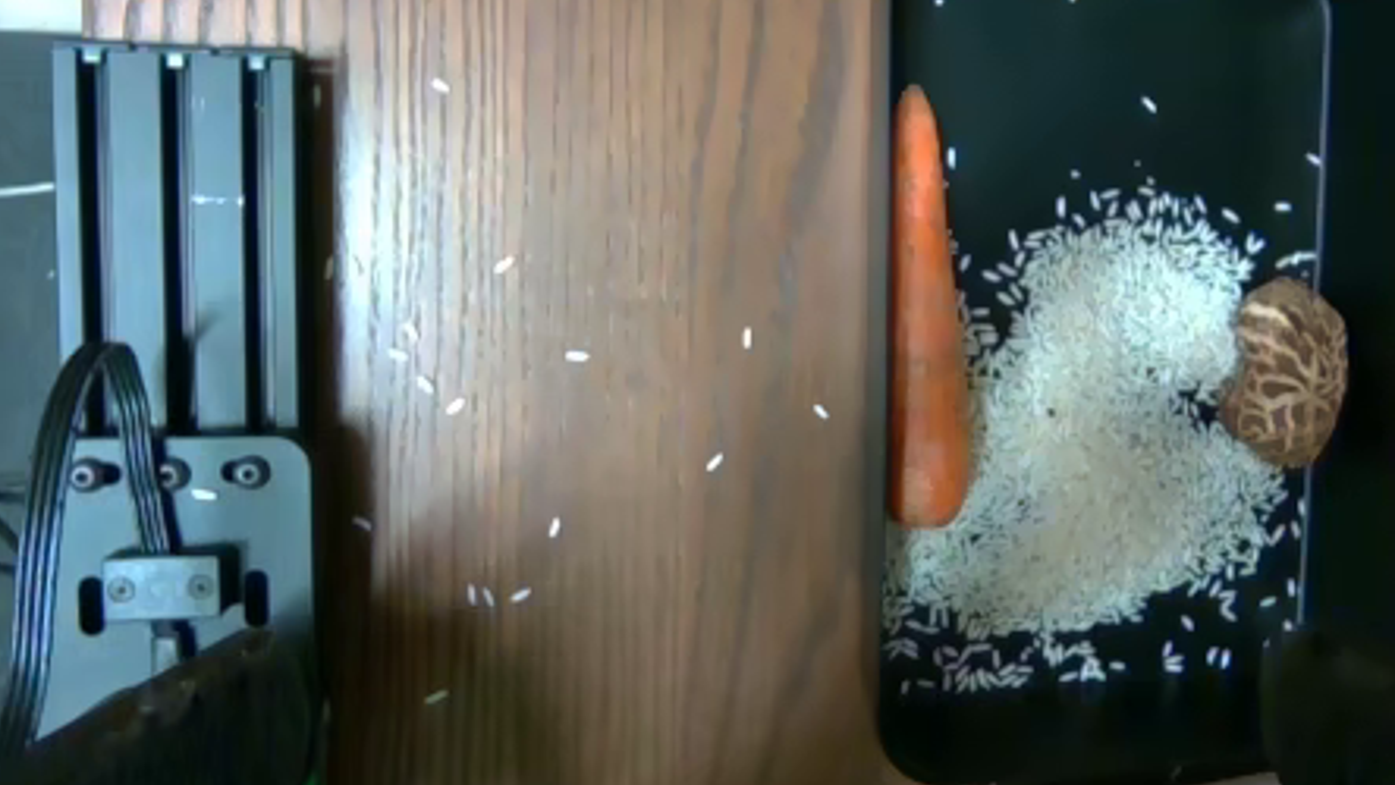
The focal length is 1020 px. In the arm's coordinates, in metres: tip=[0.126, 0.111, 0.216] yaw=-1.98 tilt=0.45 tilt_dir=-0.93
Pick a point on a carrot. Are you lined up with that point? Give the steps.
Carrot: at (928, 365)
Spot straight below the gripper: (616, 376)
Offset right in the picture: about 0.091 m
Offset up in the picture: about 0.004 m
Picture right, in the arm's axes = (cos(yaw), sin(yaw)) = (cos(-1.98), sin(-1.98)) = (-0.398, -0.917)
Picture up, in the arm's axes = (-sin(yaw), cos(yaw)) = (0.917, -0.398)
Move = offset right * picture right + offset up * picture up = 0.091 * (-0.398, -0.917) + 0.004 * (0.917, -0.398) = (-0.033, -0.085) m
New position = tip + move = (0.126, 0.111) + (-0.033, -0.085) = (0.093, 0.026) m
Length of the move = sqrt((-0.033)^2 + (-0.085)^2) = 0.091 m
Lined up (within 0.02 m)? 0.091 >= 0.02, so no
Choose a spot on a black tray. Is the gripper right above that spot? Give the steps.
Black tray: at (1277, 39)
Spot straight below the gripper: (616, 376)
Offset right in the picture: about 0.225 m
Offset up in the picture: about 0.113 m
Picture right, in the arm's axes = (cos(yaw), sin(yaw)) = (cos(-1.98), sin(-1.98)) = (-0.398, -0.917)
Picture up, in the arm's axes = (-sin(yaw), cos(yaw)) = (0.917, -0.398)
Move = offset right * picture right + offset up * picture up = 0.225 * (-0.398, -0.917) + 0.113 * (0.917, -0.398) = (0.014, -0.251) m
New position = tip + move = (0.126, 0.111) + (0.014, -0.251) = (0.140, -0.140) m
Length of the move = sqrt(0.014^2 + (-0.251)^2) = 0.251 m
Lined up (within 0.02 m)? 0.251 >= 0.02, so no
